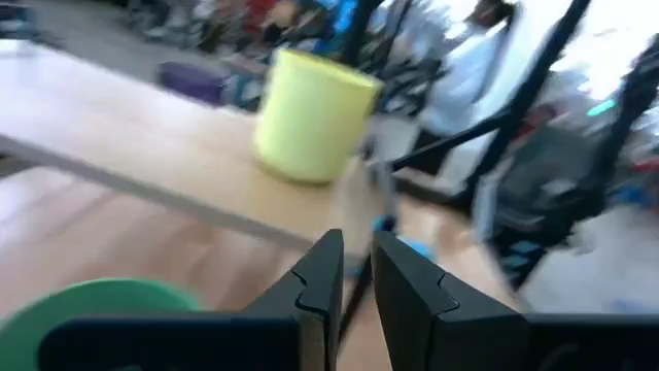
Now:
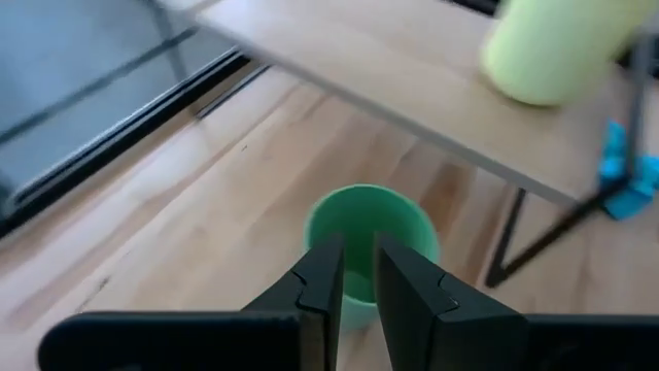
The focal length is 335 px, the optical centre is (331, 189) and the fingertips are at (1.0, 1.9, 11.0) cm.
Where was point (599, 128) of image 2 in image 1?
[363, 202]
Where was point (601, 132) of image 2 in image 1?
[366, 206]
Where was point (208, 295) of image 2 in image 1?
out of view
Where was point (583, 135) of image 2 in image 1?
[354, 206]
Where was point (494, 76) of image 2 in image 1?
[273, 160]
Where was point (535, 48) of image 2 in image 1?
[299, 128]
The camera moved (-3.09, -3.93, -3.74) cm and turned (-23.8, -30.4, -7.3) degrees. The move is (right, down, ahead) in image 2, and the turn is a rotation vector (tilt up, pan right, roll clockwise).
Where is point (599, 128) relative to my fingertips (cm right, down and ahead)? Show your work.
In image 1: (363, 202)
Lens distortion: small
Corrected for the turn = (363, 202) rotated by (23.8, 30.4, 7.3) degrees = (596, 58)
Disparity in y = 58 - 128 = -70 px
Pixels from centre = 58 - 189 = -131 px
Depth = (focal length * move down - pixels from centre * move ahead) / disparity = (335 * (-3.93) - (-131) * (-3.74)) / (-70) = (-1316.55 - 489.94) / (-70) = -1806.49 / (-70) = 25.8 cm
Right of the camera: about 20.9 cm
Down from the camera: about -4.8 cm
From the fingertips = (right, down, depth) - fingertips = (20.9, -4.8, 25.8) - (1.0, 1.9, 11.0) = (19.9, -6.7, 14.8) cm
Between the fingers? no
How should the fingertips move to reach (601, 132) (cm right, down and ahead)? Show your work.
In image 1: (366, 206)
Lens distortion: small
Corrected for the turn = (366, 206) rotated by (23.8, 30.4, 7.3) degrees = (599, 64)
Disparity in y = 64 - 132 = -68 px
Pixels from centre = 64 - 189 = -125 px
Depth = (focal length * move down - pixels from centre * move ahead) / disparity = (335 * (-3.93) - (-125) * (-3.74)) / (-68) = (-1316.55 - 467.5) / (-68) = -1784.05 / (-68) = 26.2 cm
Right of the camera: about 21.4 cm
Down from the camera: about -4.5 cm
From the fingertips = (right, down, depth) - fingertips = (21.4, -4.5, 26.2) - (1.0, 1.9, 11.0) = (20.4, -6.4, 15.2) cm
Between the fingers? no
